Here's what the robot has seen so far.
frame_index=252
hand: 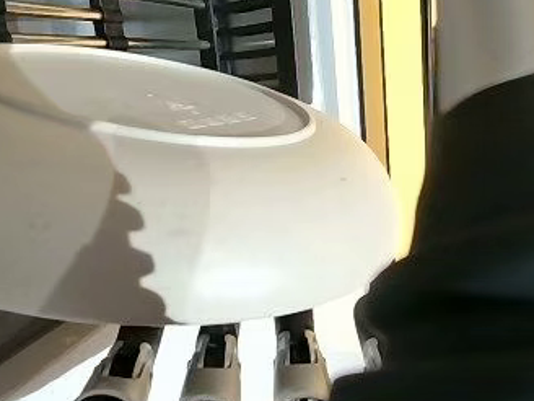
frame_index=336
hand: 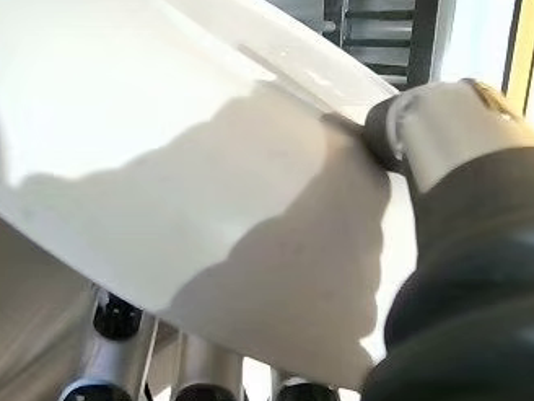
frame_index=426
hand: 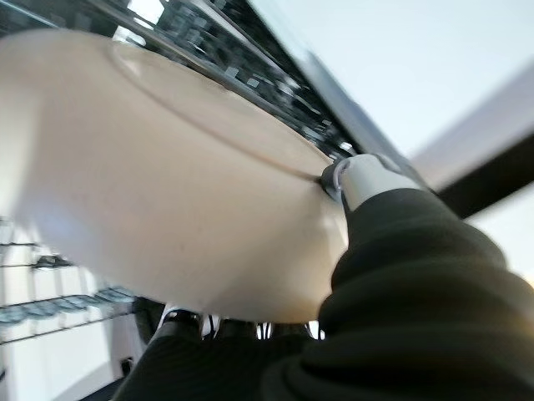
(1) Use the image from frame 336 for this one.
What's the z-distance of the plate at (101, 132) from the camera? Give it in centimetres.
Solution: Close to 8 cm.
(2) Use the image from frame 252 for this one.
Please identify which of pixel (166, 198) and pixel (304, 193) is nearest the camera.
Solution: The nearer one is pixel (166, 198).
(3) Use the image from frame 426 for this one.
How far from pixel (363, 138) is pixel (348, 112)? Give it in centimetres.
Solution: Roughly 3 cm.
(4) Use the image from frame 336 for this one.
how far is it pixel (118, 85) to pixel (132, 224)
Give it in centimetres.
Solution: Around 2 cm.
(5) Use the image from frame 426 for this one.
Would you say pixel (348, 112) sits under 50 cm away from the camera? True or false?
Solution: True.
